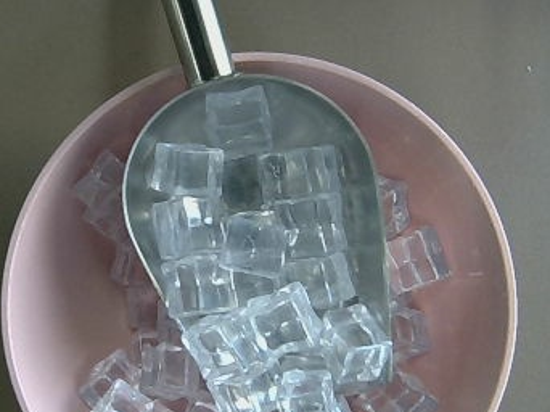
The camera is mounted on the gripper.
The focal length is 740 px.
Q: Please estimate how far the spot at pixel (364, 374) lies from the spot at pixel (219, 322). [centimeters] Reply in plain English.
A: A string stretched from the spot at pixel (364, 374) to the spot at pixel (219, 322) would measure 6.4 cm.
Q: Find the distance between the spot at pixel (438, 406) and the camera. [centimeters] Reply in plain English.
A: The z-distance from the camera to the spot at pixel (438, 406) is 33.3 cm.
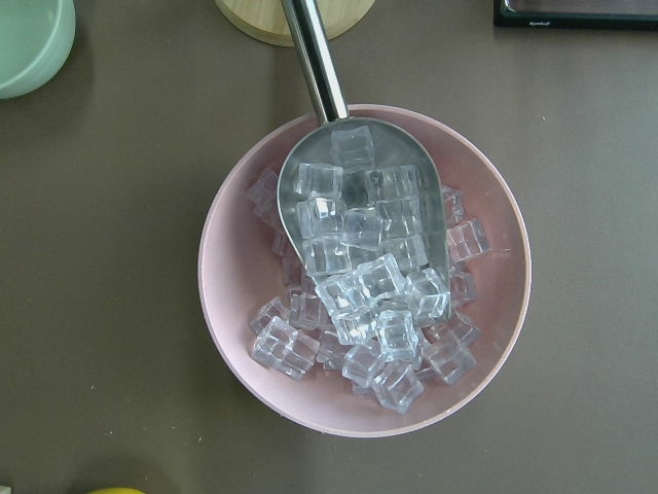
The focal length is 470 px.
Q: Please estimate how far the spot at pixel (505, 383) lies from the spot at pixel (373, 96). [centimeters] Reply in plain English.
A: A string stretched from the spot at pixel (505, 383) to the spot at pixel (373, 96) would measure 26.0 cm.
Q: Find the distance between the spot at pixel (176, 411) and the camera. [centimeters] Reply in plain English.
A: The z-distance from the camera to the spot at pixel (176, 411) is 39.6 cm.
